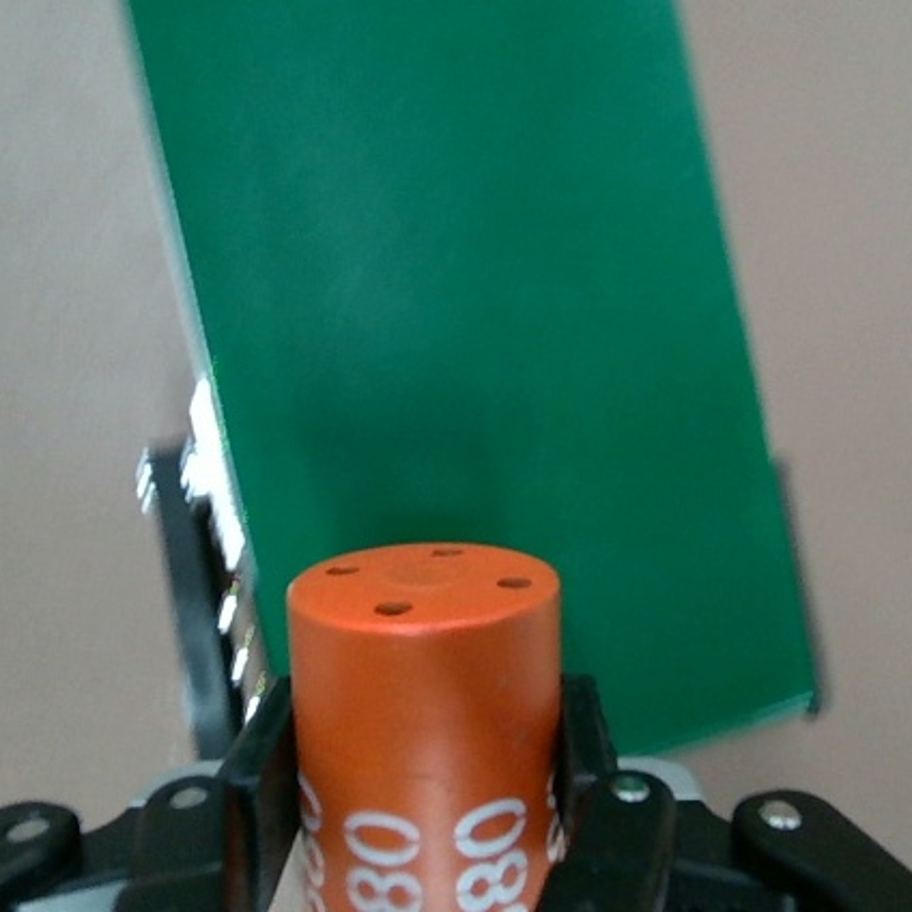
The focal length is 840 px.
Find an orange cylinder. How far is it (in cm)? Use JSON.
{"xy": [424, 644], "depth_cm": 12.1}
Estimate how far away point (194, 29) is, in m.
0.216
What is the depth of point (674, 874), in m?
0.103
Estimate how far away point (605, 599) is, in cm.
23.5
